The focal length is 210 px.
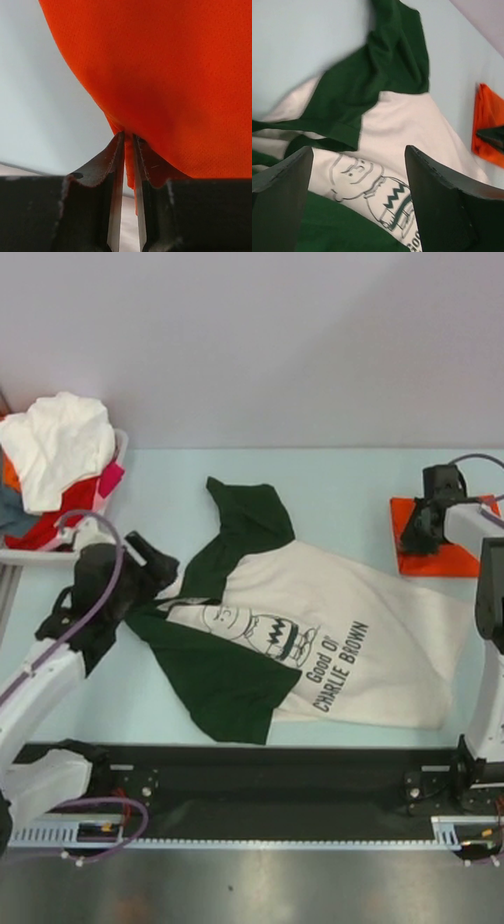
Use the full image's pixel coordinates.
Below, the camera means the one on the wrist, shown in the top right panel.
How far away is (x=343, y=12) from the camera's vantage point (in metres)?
0.341

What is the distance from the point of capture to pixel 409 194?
15.64 inches

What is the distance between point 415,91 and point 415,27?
0.129 meters

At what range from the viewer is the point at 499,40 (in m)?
0.674

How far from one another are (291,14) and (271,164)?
20.4cm

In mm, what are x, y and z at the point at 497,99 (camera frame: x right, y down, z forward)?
(332, -75, 622)

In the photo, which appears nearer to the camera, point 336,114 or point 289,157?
point 289,157

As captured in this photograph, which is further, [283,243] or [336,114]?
[336,114]

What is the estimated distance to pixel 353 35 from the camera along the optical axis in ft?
1.144

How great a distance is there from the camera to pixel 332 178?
300 mm

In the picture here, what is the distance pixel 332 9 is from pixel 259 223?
33.7 cm

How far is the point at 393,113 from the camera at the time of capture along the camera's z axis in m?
0.388

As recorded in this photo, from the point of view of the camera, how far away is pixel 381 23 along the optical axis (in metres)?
0.354

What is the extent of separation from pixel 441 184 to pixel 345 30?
31.7 cm

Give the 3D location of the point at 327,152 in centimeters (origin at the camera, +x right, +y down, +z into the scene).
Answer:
(-6.8, 3.6, 28.1)

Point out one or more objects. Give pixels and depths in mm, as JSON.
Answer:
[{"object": "cream shirt", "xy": [402, 116], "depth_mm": 403}]

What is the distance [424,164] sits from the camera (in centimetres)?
11.0

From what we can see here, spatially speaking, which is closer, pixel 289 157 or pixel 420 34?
pixel 289 157
